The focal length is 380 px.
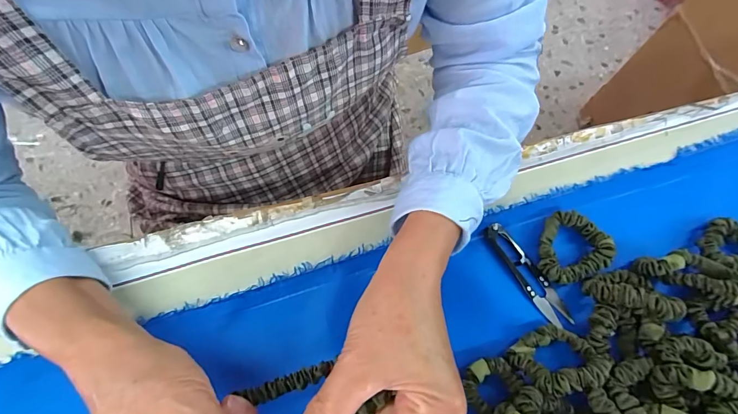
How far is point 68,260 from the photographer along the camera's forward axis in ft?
0.873

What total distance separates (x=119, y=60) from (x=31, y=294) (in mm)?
152

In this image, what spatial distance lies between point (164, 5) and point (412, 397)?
0.247m

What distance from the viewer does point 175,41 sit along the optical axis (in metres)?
0.220

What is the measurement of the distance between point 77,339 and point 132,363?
3.8 centimetres

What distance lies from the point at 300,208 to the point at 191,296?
0.373 ft

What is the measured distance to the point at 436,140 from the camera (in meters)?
0.278

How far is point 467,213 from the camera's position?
25.6 centimetres

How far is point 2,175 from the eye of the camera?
28.6 cm

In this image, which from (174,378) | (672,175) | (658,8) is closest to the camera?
(174,378)

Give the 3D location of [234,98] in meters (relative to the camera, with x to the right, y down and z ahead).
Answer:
(-0.090, -0.073, 0.250)

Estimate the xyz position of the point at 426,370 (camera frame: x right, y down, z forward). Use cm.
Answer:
(3.1, 8.7, 20.2)

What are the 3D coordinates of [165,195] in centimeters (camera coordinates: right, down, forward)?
(-22.3, -1.3, 40.9)

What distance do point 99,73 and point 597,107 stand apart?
47.77 inches

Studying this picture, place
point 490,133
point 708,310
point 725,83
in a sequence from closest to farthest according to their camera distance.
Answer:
point 490,133
point 708,310
point 725,83

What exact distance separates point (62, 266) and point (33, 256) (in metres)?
0.017

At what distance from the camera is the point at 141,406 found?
186 millimetres

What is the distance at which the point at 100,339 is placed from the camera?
0.210 m

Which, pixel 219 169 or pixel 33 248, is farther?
pixel 219 169

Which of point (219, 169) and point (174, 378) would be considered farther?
point (219, 169)

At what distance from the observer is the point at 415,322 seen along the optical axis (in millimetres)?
212

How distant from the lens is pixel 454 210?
24.9 centimetres
